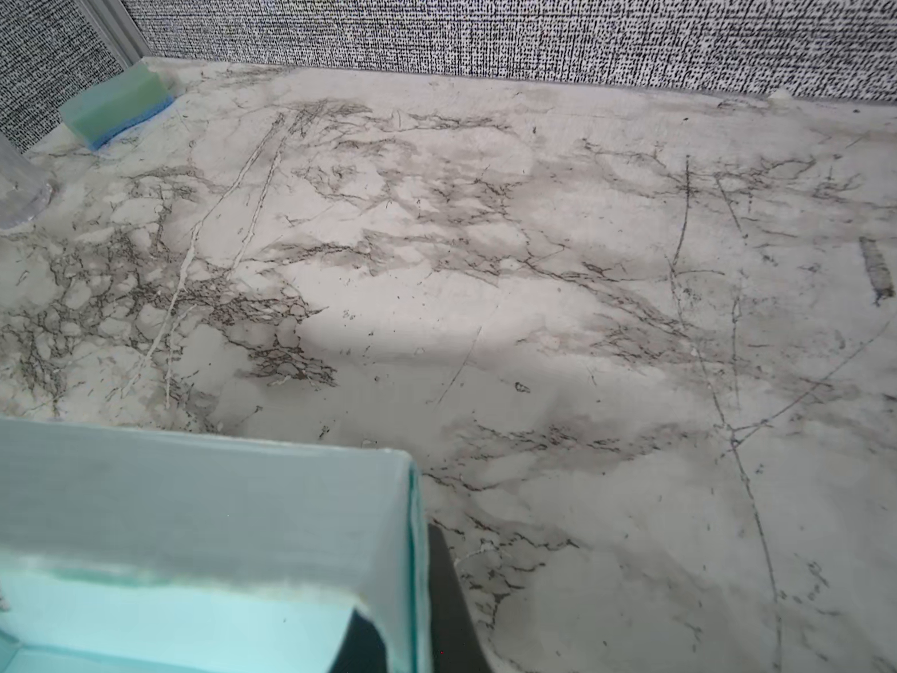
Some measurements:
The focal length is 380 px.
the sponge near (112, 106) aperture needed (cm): 5.7
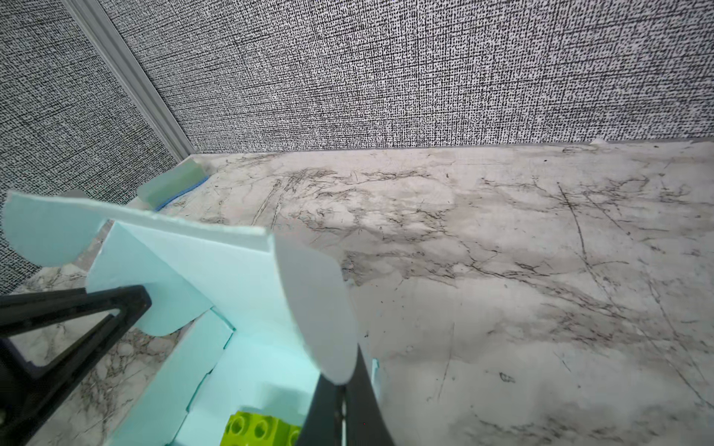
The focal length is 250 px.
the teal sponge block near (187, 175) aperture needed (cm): 5.2
